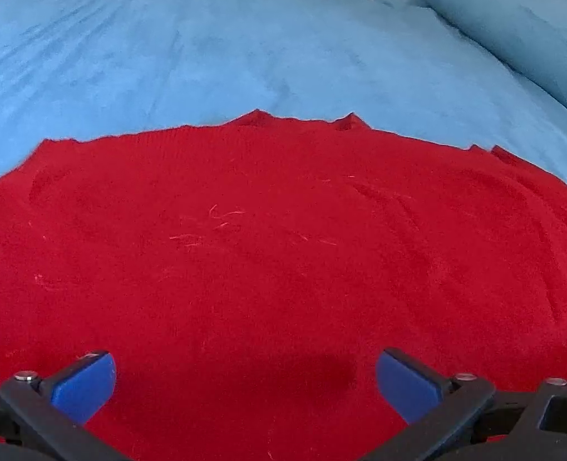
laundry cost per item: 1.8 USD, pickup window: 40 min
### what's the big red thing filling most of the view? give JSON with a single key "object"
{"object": "red cloth or garment"}

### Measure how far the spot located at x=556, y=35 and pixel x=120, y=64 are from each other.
0.663 metres

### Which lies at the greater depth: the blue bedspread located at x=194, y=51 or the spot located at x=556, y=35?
the spot located at x=556, y=35

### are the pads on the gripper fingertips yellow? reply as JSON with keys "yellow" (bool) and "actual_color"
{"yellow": false, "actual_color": "blue"}

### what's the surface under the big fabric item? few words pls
a soft light blue fabric cover

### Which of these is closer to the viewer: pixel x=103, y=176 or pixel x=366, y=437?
pixel x=366, y=437

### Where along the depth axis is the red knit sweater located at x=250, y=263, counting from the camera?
0.195 metres

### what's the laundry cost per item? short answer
1.8 USD

